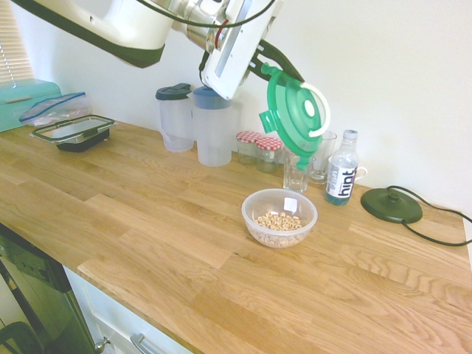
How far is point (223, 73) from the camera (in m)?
0.544
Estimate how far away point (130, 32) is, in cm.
45.2
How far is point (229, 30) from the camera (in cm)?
50.9
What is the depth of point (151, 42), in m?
0.475
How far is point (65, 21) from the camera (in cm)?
36.2
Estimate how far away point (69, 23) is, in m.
0.367
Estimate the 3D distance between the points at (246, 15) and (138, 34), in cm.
18.0
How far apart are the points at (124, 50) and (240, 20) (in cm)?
19.9
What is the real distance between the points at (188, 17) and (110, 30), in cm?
14.2
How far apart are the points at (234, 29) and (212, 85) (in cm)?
10.9
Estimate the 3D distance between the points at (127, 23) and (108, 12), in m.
0.041
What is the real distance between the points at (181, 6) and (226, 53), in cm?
10.5
